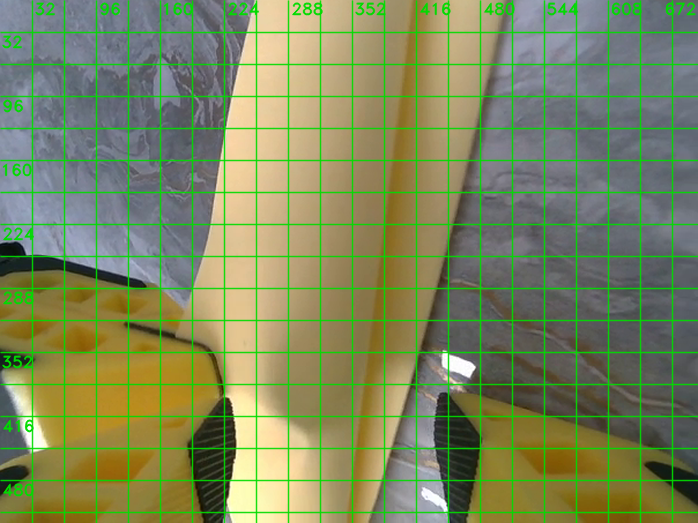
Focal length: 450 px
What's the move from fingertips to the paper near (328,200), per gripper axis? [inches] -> Head 0.0 in left, 1.6 in up and 0.6 in forward.
